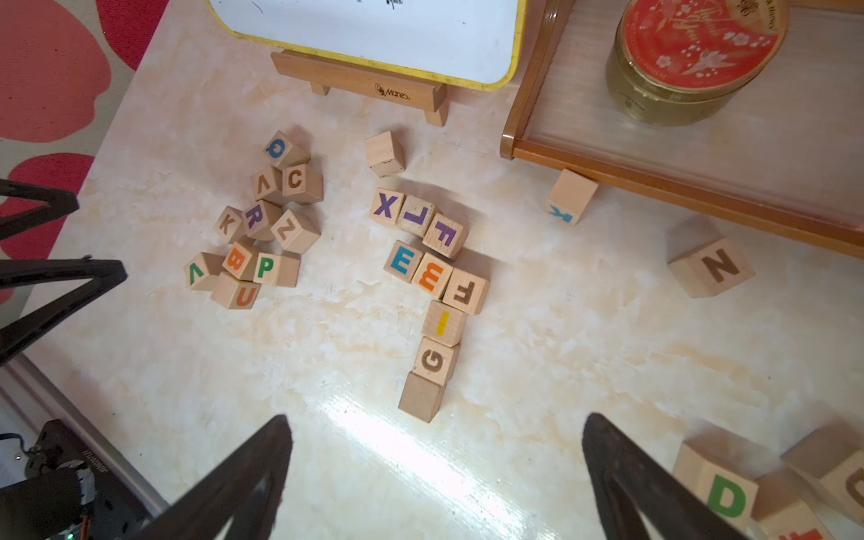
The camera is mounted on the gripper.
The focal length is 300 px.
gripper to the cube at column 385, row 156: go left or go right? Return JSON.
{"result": "left"}

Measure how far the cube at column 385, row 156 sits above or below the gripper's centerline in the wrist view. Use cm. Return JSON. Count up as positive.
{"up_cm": 4.2}

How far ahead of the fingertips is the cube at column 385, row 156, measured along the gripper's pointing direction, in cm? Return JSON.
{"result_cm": 24.7}

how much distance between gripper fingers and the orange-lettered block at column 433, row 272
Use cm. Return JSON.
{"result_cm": 17.2}

